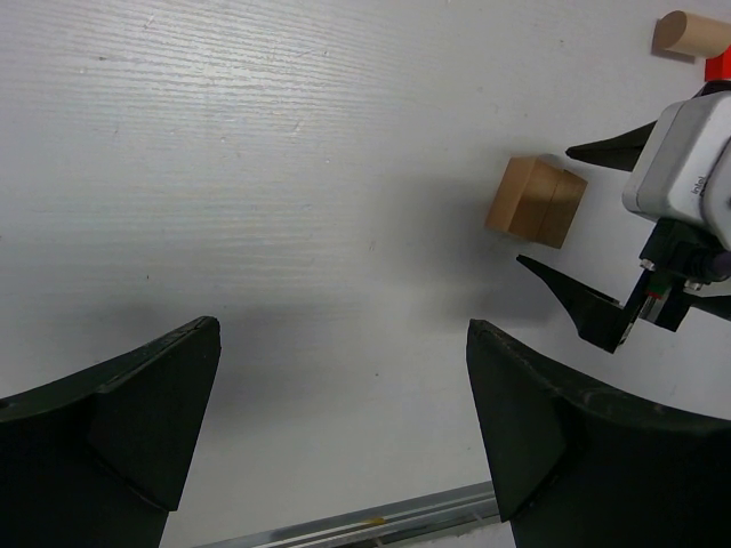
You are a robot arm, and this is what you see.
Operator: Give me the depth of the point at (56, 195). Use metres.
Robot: It's 0.220 m away.
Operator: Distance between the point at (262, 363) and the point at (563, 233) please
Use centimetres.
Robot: Roughly 22.0 cm.
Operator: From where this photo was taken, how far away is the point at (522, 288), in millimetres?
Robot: Looks like 338 mm.
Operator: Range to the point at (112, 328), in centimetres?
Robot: Approximately 24.4 cm.
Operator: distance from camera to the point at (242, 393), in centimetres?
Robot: It's about 28.0 cm away.
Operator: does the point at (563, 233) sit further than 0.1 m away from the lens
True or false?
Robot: True.
